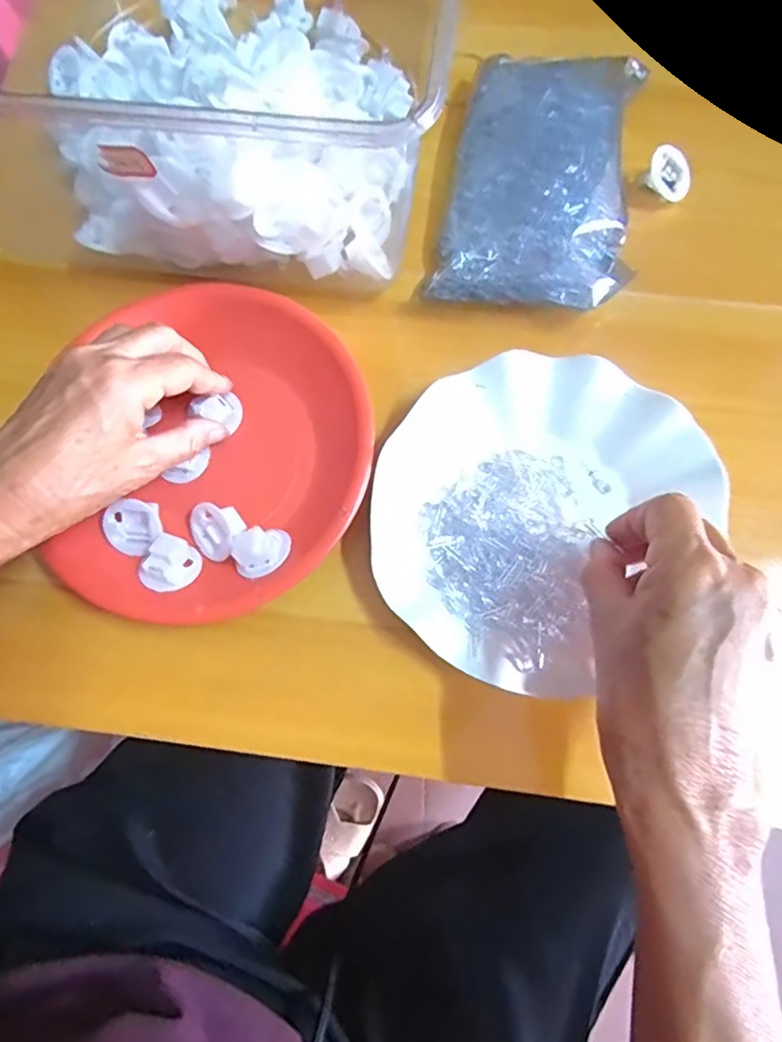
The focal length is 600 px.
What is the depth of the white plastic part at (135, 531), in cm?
33.4
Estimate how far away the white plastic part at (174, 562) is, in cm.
32.9
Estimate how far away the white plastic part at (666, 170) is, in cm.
38.5
